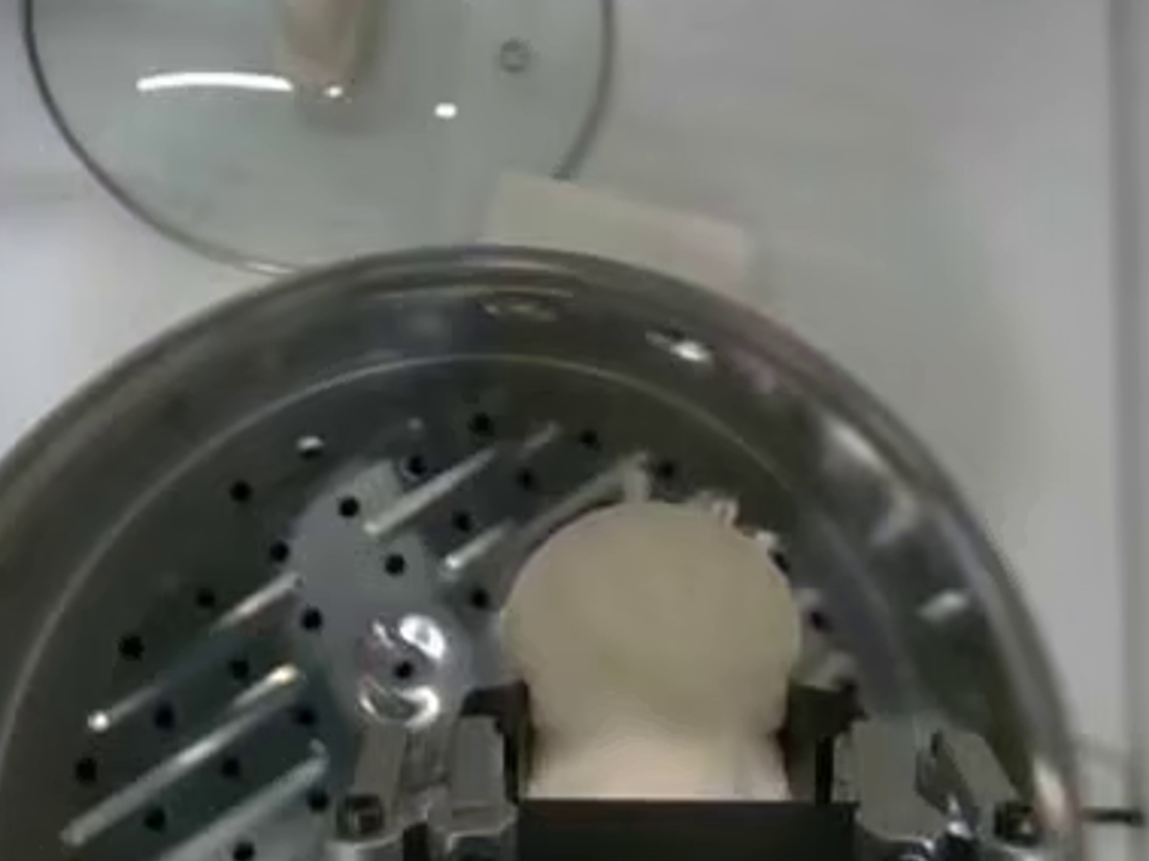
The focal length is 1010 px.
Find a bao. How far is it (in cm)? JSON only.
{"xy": [647, 647], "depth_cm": 22.9}
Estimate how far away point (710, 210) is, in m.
0.521
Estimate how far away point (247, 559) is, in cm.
30.2
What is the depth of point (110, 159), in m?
0.478
